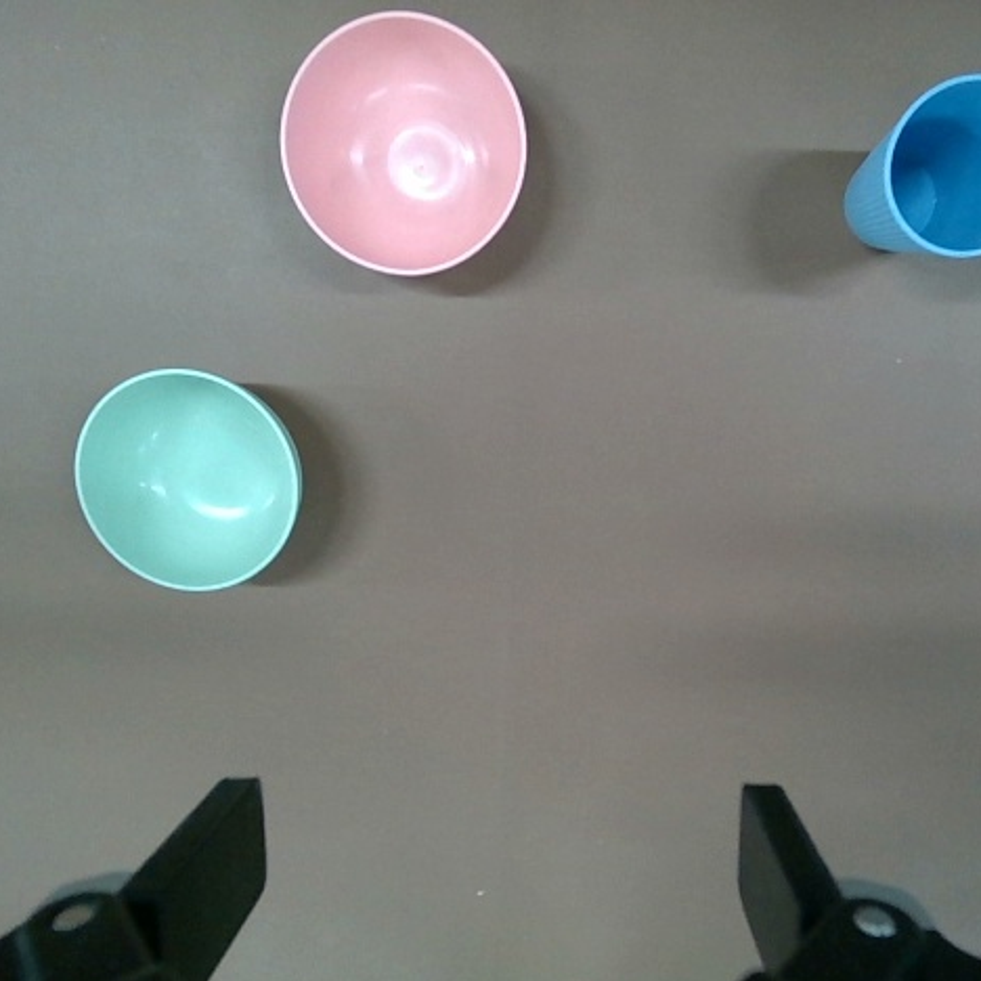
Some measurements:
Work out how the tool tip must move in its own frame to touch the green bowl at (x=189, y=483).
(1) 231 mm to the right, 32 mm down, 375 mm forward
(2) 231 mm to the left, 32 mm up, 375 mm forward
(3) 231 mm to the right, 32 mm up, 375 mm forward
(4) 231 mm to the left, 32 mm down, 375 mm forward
(2) 231 mm to the left, 32 mm up, 375 mm forward
